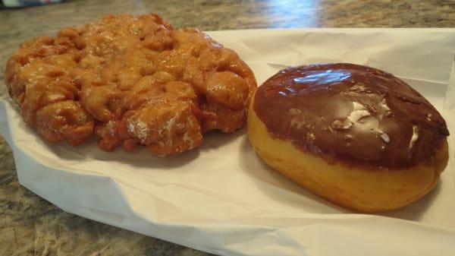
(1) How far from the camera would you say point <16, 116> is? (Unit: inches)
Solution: approx. 11.7 inches
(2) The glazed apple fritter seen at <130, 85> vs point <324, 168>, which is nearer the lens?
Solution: point <324, 168>
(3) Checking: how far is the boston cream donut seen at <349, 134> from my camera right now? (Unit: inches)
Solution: approx. 9.2 inches
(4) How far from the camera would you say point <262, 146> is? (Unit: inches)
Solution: approx. 10.2 inches
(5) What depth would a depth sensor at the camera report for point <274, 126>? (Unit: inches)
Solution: approx. 9.9 inches
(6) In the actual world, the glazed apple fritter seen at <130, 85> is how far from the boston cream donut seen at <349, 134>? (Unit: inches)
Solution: approx. 4.5 inches
